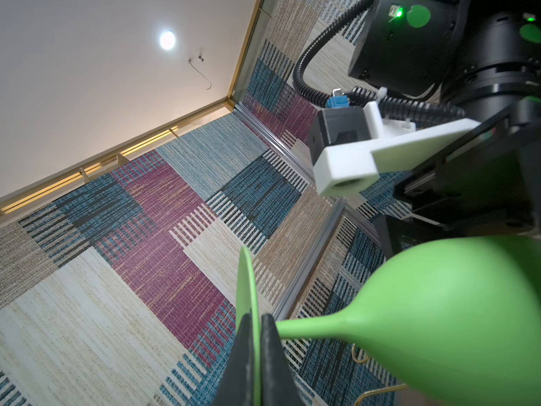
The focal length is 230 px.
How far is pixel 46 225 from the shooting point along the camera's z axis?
0.467 m

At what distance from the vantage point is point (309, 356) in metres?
0.612

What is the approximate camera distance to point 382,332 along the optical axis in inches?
4.11

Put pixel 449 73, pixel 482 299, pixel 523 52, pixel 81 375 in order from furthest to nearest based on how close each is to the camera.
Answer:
pixel 81 375 → pixel 449 73 → pixel 523 52 → pixel 482 299

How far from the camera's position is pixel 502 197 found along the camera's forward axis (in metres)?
0.138

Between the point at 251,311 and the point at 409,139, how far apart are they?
120mm

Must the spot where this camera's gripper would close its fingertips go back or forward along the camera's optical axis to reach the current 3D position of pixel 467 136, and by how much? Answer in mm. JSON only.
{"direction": "forward", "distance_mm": 34}

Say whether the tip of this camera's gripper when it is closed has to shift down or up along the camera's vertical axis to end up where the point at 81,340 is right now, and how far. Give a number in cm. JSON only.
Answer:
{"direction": "down", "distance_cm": 19.3}

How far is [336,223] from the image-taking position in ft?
2.991

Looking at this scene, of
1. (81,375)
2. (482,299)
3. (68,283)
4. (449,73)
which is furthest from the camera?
(68,283)

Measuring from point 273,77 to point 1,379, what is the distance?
93.7 centimetres

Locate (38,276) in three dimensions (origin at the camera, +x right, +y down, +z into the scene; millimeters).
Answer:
(-452, 134, 426)

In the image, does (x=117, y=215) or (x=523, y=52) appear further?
(x=117, y=215)

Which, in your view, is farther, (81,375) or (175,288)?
(175,288)

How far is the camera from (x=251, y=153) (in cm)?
86.8

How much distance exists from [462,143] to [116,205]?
2.129ft

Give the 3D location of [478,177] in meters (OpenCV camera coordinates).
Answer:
(0.111, -0.013, 0.127)

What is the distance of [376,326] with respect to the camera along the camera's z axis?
0.106 meters

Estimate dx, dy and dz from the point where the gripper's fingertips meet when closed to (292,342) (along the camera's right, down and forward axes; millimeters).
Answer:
(59, 295, 513)

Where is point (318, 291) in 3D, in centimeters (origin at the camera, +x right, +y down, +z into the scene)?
(14.7, 25.8, 72.1)

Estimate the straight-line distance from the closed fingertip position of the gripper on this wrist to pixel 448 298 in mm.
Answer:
80

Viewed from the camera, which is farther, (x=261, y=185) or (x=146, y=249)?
(x=261, y=185)

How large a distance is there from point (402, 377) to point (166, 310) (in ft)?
1.689

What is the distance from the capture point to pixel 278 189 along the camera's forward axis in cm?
84.3

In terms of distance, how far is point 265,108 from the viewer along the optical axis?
90.2cm

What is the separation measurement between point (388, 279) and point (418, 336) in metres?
0.024

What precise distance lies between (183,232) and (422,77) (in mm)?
573
